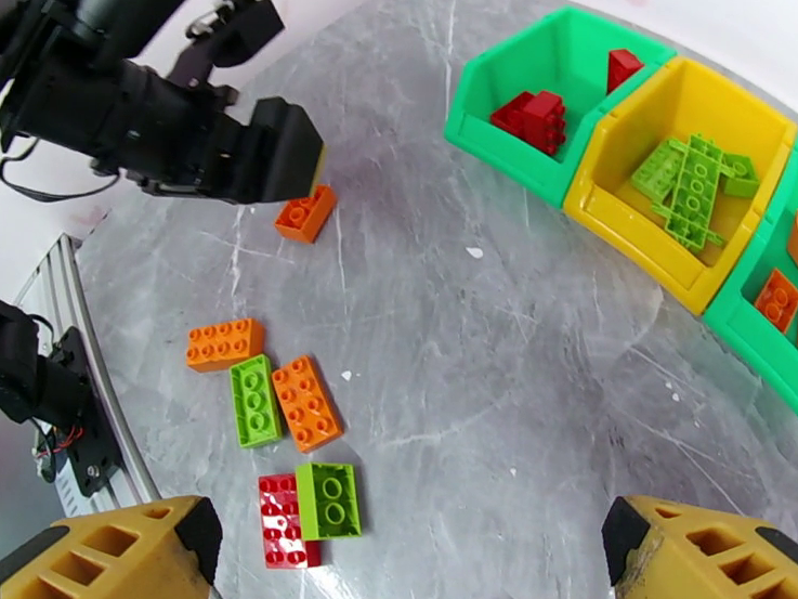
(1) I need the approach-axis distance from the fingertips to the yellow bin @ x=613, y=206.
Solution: 20.9 centimeters
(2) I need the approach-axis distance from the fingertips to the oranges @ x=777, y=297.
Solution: 14.9 centimeters
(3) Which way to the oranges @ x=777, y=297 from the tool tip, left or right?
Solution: Right
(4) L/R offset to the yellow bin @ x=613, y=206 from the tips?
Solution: Right by 13.1 centimeters
